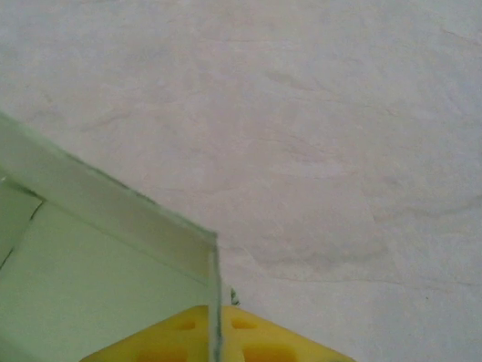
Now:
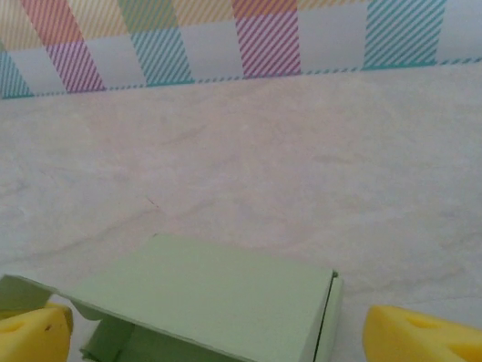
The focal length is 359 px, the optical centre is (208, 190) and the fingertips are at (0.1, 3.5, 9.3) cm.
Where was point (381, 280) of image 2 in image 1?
[304, 250]
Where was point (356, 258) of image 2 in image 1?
[284, 220]
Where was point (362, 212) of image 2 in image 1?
[303, 160]
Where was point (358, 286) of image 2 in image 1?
[279, 255]
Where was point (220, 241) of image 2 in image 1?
[132, 171]
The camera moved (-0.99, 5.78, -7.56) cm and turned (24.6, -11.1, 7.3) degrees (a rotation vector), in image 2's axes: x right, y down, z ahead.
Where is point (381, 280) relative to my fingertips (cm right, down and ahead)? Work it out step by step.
Same point in image 1: (304, 250)
Lens distortion: small
Without the rotation = (304, 250) rotated by (-24.6, 11.1, -7.3) degrees = (433, 424)
Disparity in y = 424 − 280 = 144 px
Pixels from centre = 424 − 190 = 234 px
Depth = (focal length × move down − pixels from centre × move ahead) ÷ disparity = (359 × 5.78 − 234 × (-7.56)) ÷ 144 = (2075.02 − (-1769.04)) ÷ 144 = 3844.06 ÷ 144 = 26.7 cm
Right of the camera = (x − centre x) × depth ÷ focal length = (381 − 208) × 26.7 ÷ 359 = 12.9 cm
Down from the camera = (y − centre y) × depth ÷ focal length = (280 − 190) × 26.7 ÷ 359 = 6.7 cm
Offset = (right, down, depth) − fingertips = (12.9, 6.7, 26.7) − (0.1, 3.5, 9.3) = (12.8, 3.2, 17.4) cm
Between the fingers? no
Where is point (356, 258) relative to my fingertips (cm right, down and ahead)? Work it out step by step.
Same point in image 1: (284, 220)
Lens distortion: small
Without the rotation = (284, 220) rotated by (-24.6, 11.1, -7.3) degrees = (394, 383)
Disparity in y = 383 − 258 = 125 px
Pixels from centre = 383 − 190 = 193 px
Depth = (focal length × move down − pixels from centre × move ahead) ÷ disparity = (359 × 5.78 − 193 × (-7.56)) ÷ 125 = (2075.02 − (-1459.08)) ÷ 125 = 3534.1 ÷ 125 = 28.3 cm
Right of the camera = (x − centre x) × depth ÷ focal length = (356 − 208) × 28.3 ÷ 359 = 11.7 cm
Down from the camera = (y − centre y) × depth ÷ focal length = (258 − 190) × 28.3 ÷ 359 = 5.4 cm
Offset = (right, down, depth) − fingertips = (11.7, 5.4, 28.3) − (0.1, 3.5, 9.3) = (11.6, 1.9, 19.0) cm
Between the fingers? no
